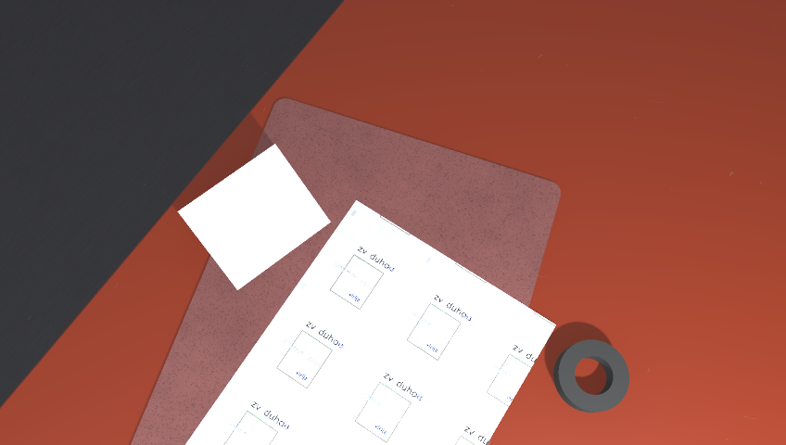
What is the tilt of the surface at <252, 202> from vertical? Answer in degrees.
65
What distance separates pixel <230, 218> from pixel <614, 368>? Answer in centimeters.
35.1
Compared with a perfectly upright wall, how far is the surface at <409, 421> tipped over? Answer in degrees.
90
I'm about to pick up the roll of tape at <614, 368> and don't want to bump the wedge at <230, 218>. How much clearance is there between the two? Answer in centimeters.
23.3
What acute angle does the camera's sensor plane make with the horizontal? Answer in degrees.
16
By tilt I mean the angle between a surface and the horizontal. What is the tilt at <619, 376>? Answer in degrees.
0
